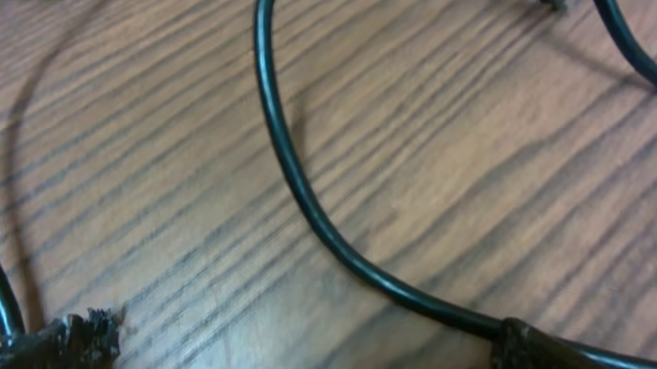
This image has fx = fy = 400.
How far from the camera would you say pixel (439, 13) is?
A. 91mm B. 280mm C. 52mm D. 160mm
D
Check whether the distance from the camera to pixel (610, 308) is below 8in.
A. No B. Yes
B
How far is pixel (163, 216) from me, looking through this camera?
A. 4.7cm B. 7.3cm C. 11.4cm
C
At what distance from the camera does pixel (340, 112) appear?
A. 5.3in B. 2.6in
A
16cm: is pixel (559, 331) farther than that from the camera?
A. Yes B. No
B
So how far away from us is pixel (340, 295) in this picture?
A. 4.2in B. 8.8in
A
